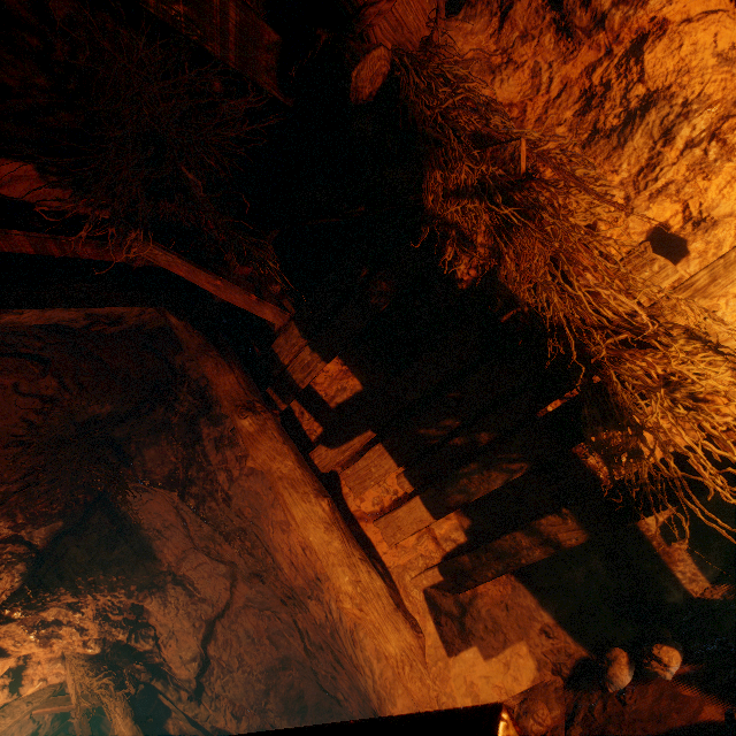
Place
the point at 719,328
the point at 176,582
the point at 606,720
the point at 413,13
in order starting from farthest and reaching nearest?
the point at 176,582 > the point at 606,720 > the point at 413,13 > the point at 719,328

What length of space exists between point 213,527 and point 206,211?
3.97 m

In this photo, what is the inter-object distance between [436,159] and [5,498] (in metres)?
4.84

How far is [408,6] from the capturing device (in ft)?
5.98

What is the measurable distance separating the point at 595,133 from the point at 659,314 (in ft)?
3.89

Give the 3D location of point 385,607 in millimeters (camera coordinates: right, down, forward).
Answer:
(139, 1873, 2875)

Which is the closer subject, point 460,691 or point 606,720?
point 606,720

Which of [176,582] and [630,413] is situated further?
[176,582]

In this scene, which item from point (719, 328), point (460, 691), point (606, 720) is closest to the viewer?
point (719, 328)

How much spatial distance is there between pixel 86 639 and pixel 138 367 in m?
4.59

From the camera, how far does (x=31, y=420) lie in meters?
3.62

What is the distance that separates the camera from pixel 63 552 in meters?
4.86

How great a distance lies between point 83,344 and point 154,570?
3573 mm

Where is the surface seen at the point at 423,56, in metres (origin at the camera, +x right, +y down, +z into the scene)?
(0.32, -1.77, 2.10)

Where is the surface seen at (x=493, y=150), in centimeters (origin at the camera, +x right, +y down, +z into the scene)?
(63, -108, 183)

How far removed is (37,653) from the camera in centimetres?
557

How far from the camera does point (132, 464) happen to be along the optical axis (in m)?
4.54

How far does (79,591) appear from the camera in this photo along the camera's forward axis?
4988mm

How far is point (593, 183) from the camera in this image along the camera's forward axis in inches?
73.0

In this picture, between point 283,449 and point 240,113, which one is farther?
point 283,449

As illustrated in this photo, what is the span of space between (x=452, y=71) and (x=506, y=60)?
57cm

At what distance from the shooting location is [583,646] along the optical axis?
8.50ft

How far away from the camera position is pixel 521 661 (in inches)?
103
